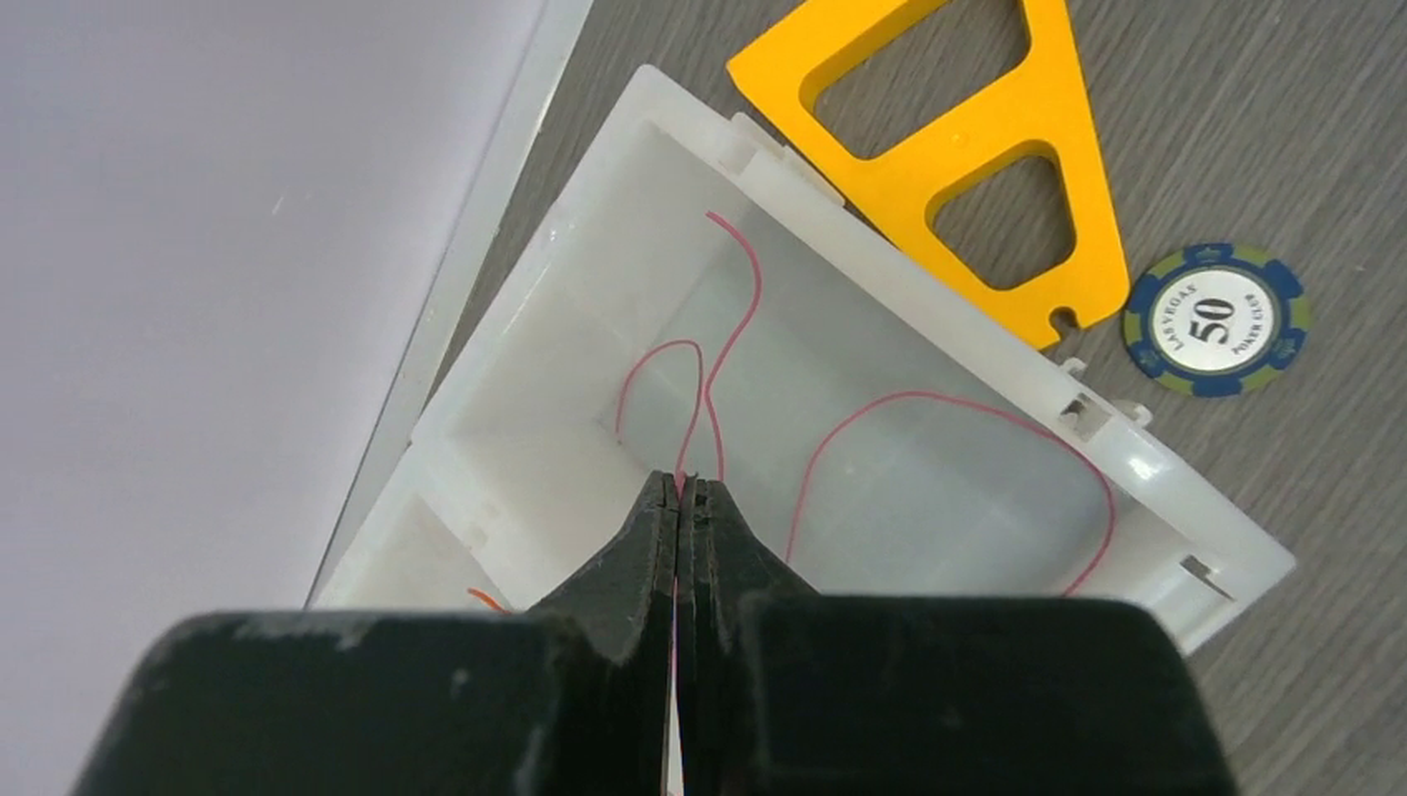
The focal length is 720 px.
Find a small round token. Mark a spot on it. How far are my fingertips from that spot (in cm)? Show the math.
Where the fingertips would meet: at (687, 487), depth ≈ 14.9 cm
Small round token: at (1218, 305), depth ≈ 18.1 cm
Forward = object depth − fingertip depth = 18.1 − 14.9 = 3.2 cm
Right of the fingertips ≈ 13.4 cm
Down from the fingertips ≈ -4.2 cm
Distance = √(forward² + right² + down²) = √(3.2² + 13.4² + (-4.2)²) = 14.4 cm
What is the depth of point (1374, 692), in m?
0.174
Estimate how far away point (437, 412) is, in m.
0.194
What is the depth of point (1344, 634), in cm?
17.5
